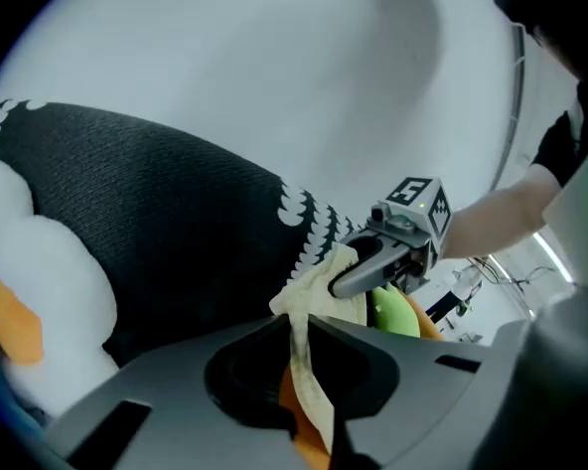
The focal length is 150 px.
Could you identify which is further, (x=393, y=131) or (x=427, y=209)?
(x=393, y=131)

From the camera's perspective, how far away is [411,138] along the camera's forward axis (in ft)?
0.94

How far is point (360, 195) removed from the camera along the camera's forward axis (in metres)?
0.35

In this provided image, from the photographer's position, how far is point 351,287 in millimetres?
143

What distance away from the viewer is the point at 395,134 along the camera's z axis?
0.27 meters

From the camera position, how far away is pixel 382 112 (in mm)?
225

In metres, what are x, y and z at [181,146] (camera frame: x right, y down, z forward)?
(-0.127, -0.101, 0.132)

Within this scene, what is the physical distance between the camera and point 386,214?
187mm

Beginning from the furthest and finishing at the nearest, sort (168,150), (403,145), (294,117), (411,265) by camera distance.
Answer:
(403,145)
(294,117)
(411,265)
(168,150)

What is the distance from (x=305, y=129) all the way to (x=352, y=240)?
0.19 m

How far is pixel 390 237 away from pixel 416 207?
4.8 cm

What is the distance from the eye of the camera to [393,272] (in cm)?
15.7

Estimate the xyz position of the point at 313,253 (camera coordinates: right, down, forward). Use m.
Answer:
(0.034, 0.033, 0.257)

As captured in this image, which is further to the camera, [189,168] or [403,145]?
[403,145]

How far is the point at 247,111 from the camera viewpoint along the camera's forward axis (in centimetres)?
16.6

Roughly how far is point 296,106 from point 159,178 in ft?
0.67

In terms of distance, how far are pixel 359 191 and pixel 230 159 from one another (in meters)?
0.29
